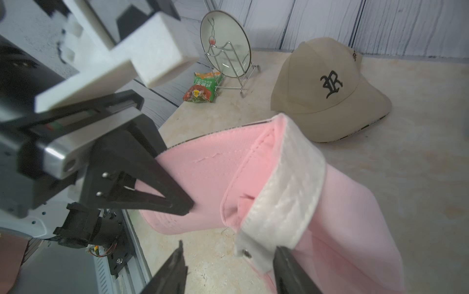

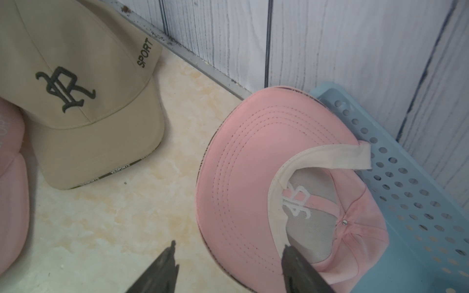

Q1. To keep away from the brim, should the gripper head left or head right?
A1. Right.

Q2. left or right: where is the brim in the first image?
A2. Right.

